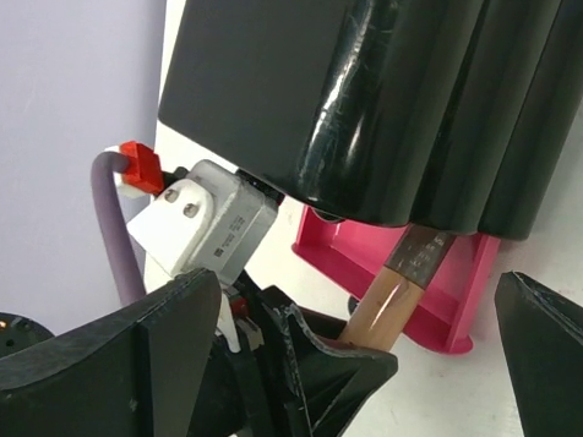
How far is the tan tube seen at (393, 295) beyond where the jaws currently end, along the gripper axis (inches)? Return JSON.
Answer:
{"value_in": 3.3}
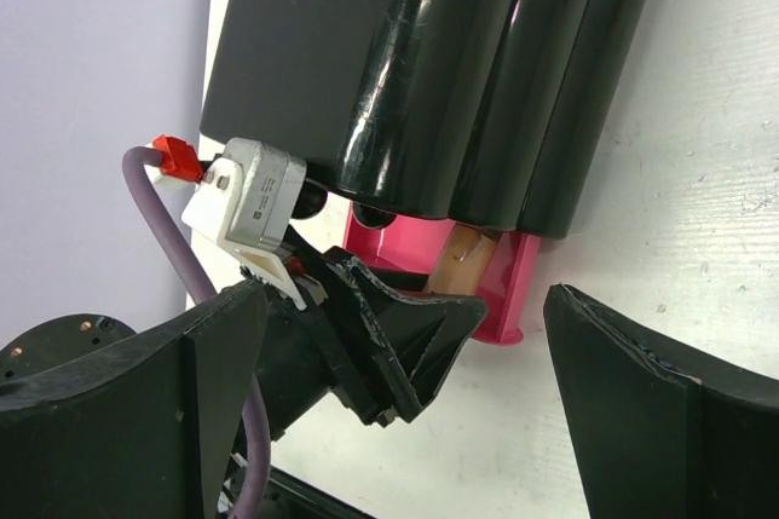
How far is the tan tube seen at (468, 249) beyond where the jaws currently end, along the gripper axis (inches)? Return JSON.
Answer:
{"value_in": 4.5}
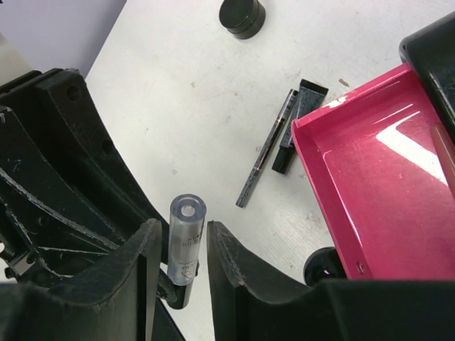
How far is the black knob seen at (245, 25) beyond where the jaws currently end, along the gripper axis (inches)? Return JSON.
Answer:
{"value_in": 11.8}
